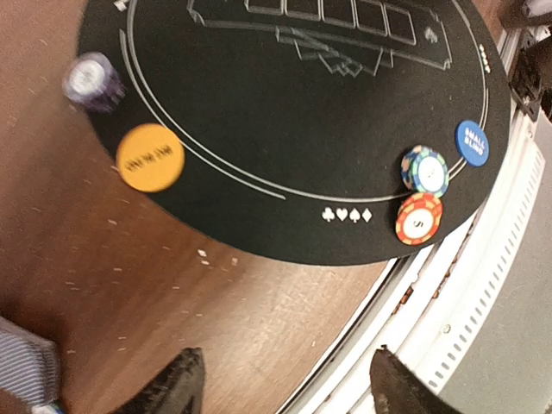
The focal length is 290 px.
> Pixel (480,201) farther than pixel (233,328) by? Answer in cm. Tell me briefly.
By about 4.8 centimetres.
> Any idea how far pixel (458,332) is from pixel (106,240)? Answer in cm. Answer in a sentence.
I'd say 32.4 centimetres.
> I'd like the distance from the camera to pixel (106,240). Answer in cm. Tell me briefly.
Roughly 18.5 centimetres from the viewpoint.
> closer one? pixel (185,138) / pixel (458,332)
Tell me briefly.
Looks like pixel (185,138).
